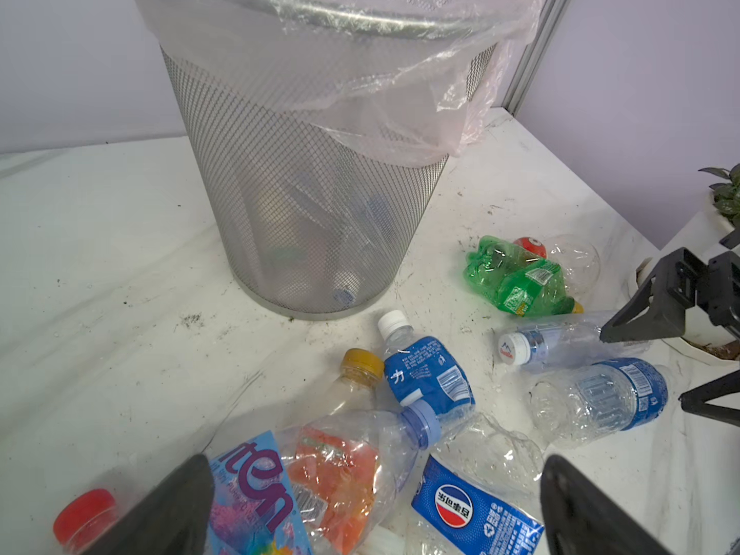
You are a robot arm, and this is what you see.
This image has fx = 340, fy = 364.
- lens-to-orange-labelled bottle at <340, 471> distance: 25.1 cm
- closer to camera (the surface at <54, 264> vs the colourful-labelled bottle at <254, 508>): the colourful-labelled bottle at <254, 508>
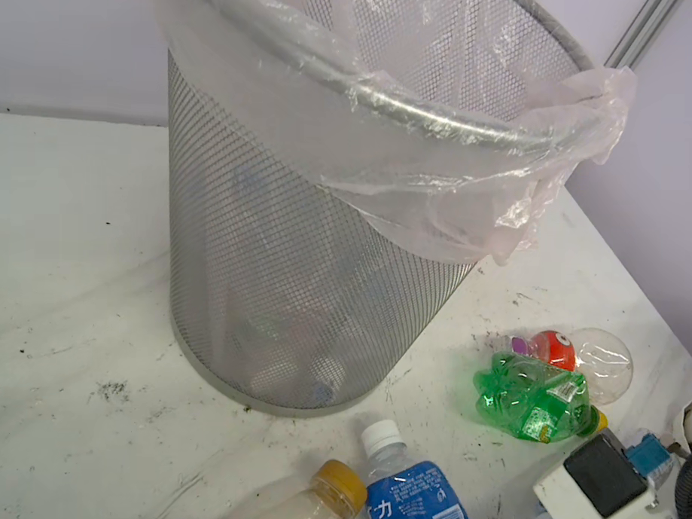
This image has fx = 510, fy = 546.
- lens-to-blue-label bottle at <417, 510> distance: 34.7 cm
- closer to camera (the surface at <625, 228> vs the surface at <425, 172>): the surface at <425, 172>
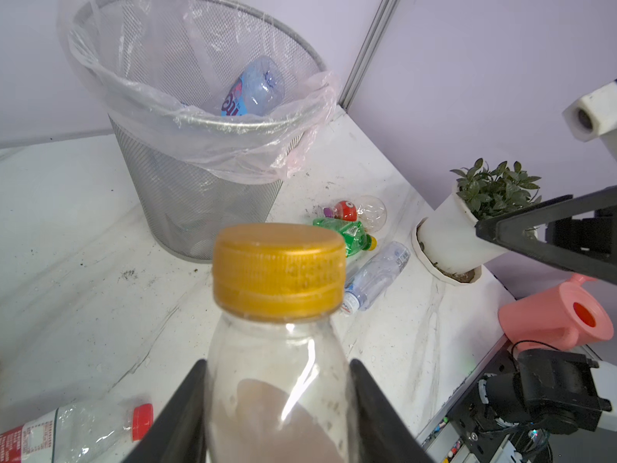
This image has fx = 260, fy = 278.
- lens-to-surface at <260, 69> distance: 35.2 cm
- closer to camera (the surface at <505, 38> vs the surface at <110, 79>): the surface at <110, 79>
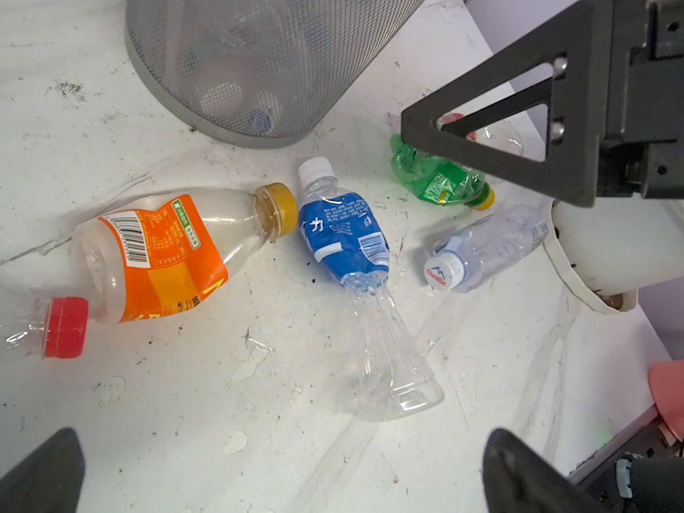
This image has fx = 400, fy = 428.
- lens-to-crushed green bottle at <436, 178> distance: 46.2 cm
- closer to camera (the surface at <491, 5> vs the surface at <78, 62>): the surface at <78, 62>
